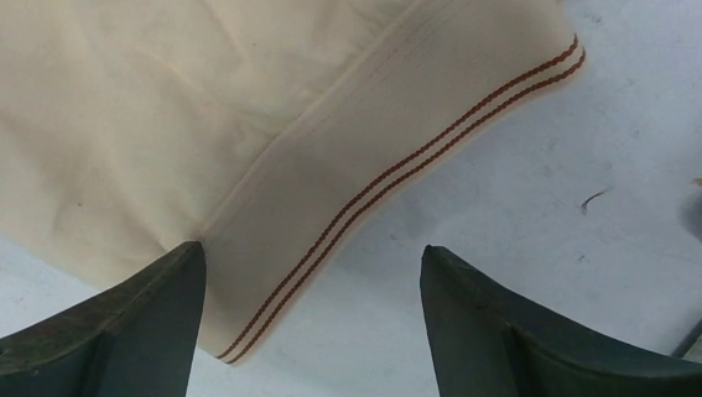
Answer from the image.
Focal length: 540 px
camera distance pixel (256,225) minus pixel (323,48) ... 2.3 centimeters
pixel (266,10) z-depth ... 12.1 centimeters
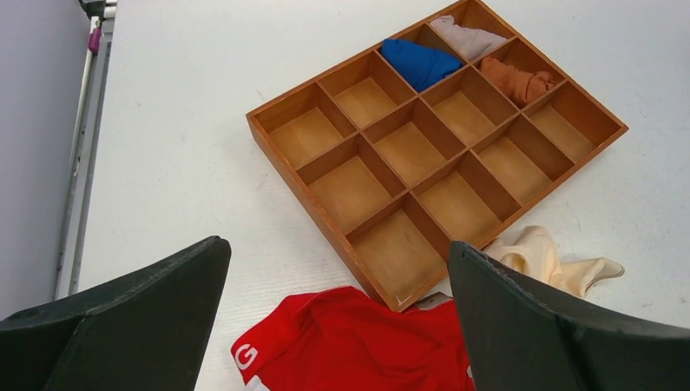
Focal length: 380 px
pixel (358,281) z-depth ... 38.4 centimeters
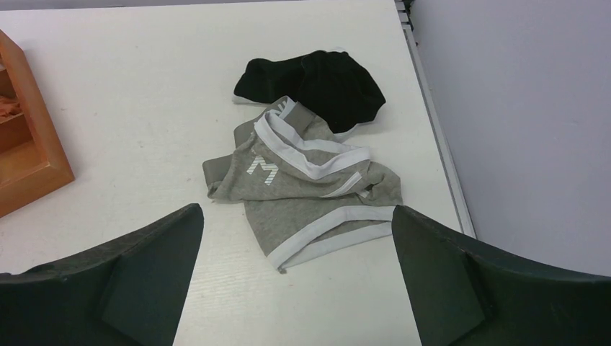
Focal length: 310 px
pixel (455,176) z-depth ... 44.0 centimeters
